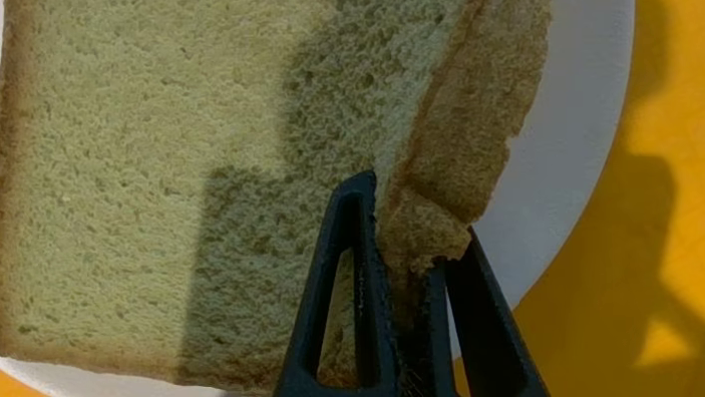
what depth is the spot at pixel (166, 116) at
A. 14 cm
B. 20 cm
A
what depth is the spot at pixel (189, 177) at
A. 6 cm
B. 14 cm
B
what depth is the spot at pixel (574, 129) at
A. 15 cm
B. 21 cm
A
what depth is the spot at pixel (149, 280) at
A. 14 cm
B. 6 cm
A
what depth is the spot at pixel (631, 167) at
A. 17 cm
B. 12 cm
A
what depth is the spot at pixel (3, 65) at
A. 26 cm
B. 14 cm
B
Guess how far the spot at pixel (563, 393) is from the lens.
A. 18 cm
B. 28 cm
A
